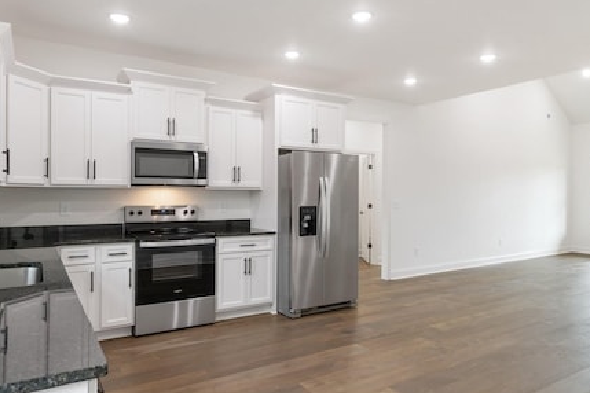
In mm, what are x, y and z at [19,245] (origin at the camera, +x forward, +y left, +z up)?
(3374, 2123, -377)

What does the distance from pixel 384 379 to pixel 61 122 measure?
3.33 meters

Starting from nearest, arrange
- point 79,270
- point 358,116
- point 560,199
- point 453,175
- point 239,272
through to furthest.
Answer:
point 79,270
point 239,272
point 358,116
point 453,175
point 560,199

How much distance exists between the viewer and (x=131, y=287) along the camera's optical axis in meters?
3.85

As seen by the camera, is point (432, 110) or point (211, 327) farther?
point (432, 110)

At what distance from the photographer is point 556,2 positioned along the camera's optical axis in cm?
307

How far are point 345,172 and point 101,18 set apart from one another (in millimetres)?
2821

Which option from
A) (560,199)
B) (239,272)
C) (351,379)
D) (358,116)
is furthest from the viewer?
(560,199)

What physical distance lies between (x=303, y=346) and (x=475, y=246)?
4.99m

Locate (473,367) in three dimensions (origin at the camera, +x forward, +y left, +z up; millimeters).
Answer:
(3221, -1343, -1284)

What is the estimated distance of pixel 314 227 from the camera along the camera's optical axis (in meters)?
4.68

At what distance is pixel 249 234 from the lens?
449 centimetres

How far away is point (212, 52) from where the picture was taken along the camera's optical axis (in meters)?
4.24

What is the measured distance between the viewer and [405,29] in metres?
3.62

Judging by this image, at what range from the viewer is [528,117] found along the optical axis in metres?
8.41

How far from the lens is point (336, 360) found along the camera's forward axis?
11.0ft

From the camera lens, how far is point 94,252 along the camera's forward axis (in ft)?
12.1

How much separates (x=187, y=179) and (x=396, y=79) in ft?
9.00

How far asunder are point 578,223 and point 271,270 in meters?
8.05

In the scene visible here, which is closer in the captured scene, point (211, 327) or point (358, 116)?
point (211, 327)

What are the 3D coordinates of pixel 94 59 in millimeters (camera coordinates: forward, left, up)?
(4185, 1935, 1321)

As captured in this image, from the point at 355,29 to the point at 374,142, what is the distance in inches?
152

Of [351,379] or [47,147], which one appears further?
[47,147]
